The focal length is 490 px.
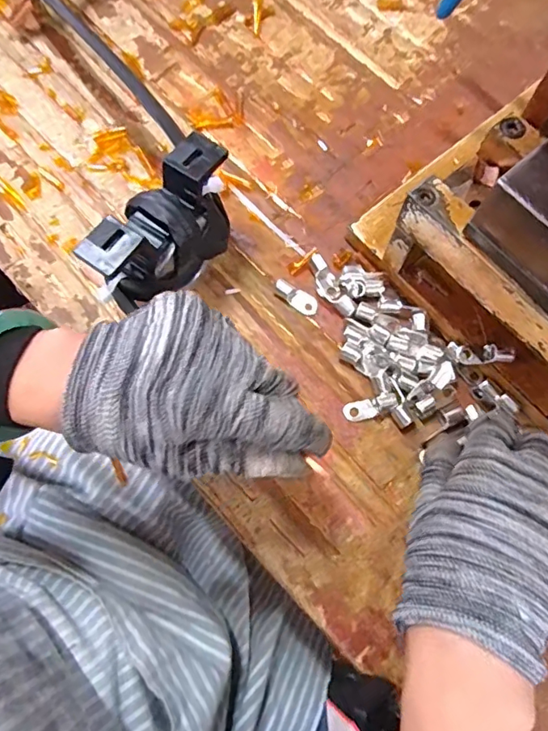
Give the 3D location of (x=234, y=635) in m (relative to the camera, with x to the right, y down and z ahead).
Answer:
(-0.035, 0.242, 0.442)

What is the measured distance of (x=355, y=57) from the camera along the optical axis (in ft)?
1.313

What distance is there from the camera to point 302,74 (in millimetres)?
395

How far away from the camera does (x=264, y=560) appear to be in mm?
287

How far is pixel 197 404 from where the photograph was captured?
19.1 centimetres

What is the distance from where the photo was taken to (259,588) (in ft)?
1.596

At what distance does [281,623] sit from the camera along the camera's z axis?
0.449 metres

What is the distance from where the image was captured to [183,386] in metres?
0.191

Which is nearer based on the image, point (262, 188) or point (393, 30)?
point (262, 188)

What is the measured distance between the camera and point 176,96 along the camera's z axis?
0.391 metres

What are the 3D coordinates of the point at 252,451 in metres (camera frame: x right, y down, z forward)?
(-0.009, 0.037, 0.211)

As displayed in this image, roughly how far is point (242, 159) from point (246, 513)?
254mm

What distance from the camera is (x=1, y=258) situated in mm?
345

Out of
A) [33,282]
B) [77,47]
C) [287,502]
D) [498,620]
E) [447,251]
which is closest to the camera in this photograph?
[498,620]

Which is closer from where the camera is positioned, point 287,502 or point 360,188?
point 287,502

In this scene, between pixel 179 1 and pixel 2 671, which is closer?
pixel 2 671

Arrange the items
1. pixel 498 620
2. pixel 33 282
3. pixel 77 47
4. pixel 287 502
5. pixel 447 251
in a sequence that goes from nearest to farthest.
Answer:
pixel 498 620 → pixel 447 251 → pixel 287 502 → pixel 33 282 → pixel 77 47

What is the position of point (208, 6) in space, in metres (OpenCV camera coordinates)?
(-0.055, -0.301, 0.416)

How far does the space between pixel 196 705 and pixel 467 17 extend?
0.569m

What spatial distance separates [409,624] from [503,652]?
3.8cm

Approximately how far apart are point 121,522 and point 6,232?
0.803ft

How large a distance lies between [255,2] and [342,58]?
0.091 meters

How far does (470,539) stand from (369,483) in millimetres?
87
